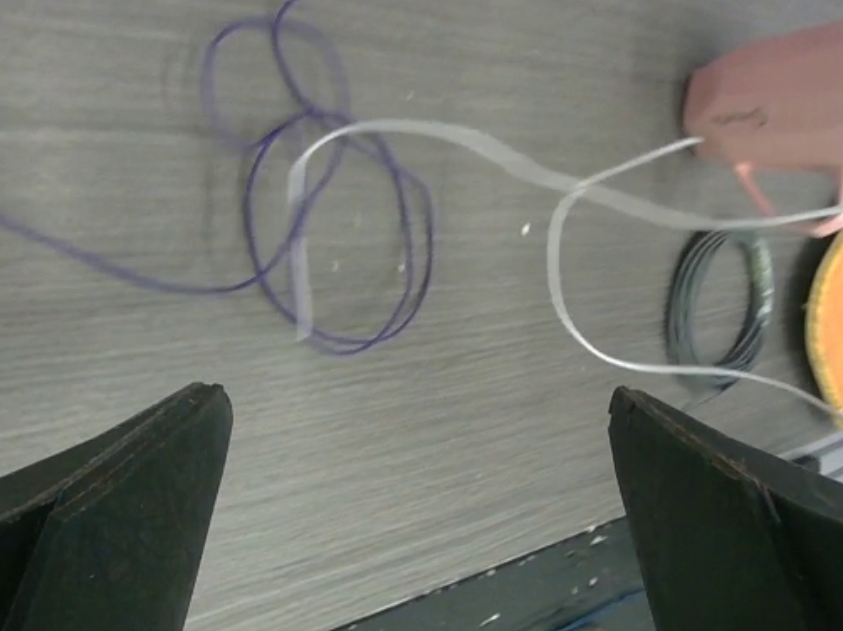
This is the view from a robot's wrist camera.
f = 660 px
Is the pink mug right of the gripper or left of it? Right
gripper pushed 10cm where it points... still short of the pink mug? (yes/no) Yes
